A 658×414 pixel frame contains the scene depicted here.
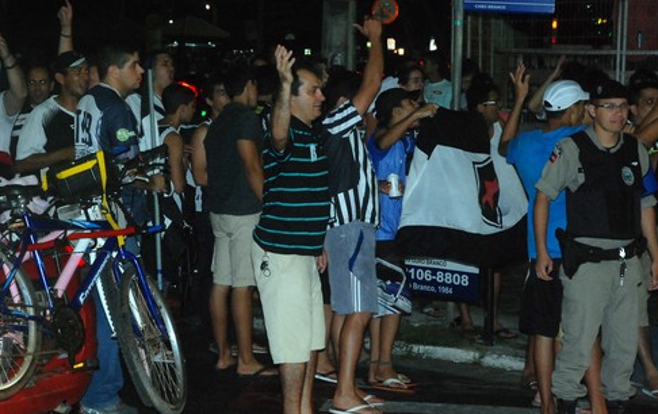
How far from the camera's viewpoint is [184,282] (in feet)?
36.8

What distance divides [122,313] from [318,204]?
1263 millimetres

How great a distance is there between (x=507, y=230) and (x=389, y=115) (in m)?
1.61

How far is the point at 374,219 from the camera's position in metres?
8.15

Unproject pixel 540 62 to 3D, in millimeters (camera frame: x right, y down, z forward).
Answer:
(2460, -1675, 15223)

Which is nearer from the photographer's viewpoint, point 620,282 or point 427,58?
point 620,282

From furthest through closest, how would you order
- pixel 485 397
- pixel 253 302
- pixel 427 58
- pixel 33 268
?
pixel 427 58 → pixel 253 302 → pixel 485 397 → pixel 33 268

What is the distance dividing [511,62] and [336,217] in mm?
7917

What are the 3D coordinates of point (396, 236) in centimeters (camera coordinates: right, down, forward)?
(50, 22, 971)

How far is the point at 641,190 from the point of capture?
7561 mm

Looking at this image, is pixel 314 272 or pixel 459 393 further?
pixel 459 393

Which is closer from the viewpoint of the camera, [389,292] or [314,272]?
[314,272]

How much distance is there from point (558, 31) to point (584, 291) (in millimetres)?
8121

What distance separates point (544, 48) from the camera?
15.2 metres

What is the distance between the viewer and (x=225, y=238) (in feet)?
31.1

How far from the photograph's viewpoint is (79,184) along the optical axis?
24.1 ft

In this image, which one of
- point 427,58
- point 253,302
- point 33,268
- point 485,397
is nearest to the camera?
point 33,268

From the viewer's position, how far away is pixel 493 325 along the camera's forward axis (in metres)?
10.5

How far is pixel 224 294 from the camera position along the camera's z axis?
960 cm

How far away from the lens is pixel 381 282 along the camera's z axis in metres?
9.19

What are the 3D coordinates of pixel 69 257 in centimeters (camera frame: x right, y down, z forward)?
(-146, 29, 732)

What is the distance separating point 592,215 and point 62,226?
9.72ft

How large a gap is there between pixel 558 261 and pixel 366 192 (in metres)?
1.25
